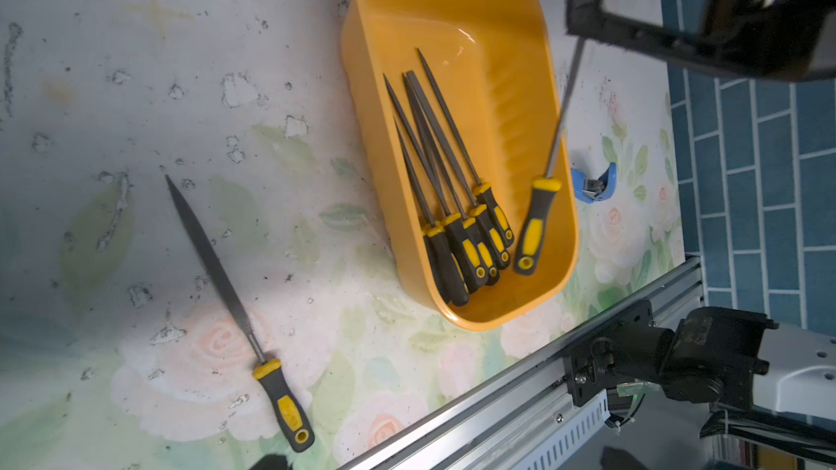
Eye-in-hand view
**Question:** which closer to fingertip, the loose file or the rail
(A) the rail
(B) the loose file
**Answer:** B

